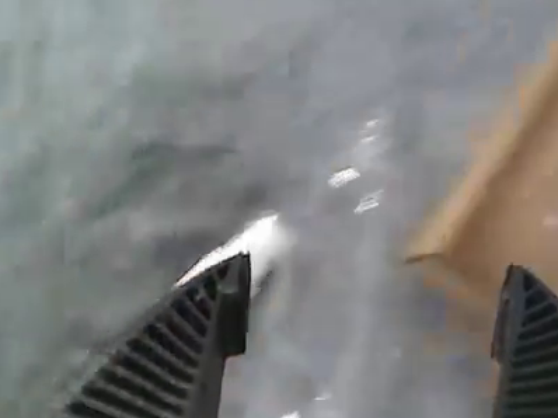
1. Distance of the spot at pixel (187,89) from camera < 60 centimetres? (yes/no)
Yes.
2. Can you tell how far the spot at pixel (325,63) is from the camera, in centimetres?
26.2
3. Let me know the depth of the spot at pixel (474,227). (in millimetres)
258
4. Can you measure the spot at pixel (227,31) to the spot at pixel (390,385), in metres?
0.157
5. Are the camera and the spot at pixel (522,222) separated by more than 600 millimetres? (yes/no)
No.
